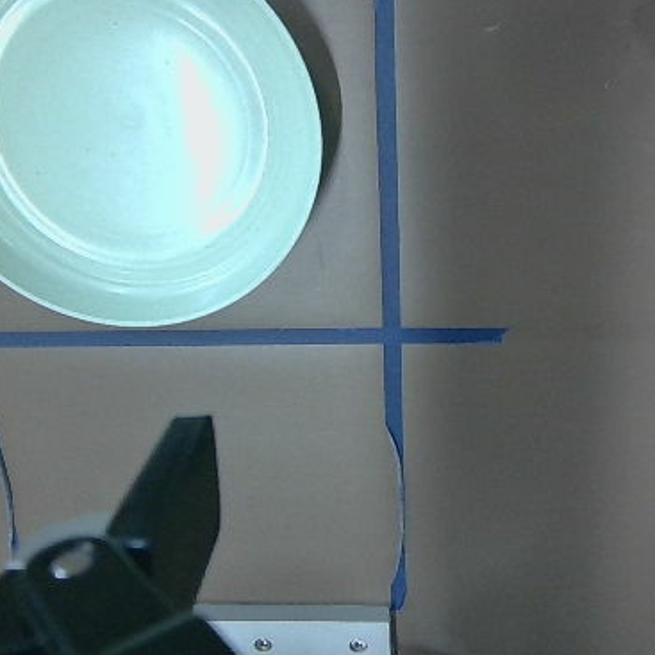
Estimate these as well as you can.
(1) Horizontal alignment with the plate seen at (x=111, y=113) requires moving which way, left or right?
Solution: left
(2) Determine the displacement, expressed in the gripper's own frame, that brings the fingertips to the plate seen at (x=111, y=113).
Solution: left: 16.2cm; up: 4.3cm; forward: 26.2cm
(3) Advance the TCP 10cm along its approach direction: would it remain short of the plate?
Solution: yes
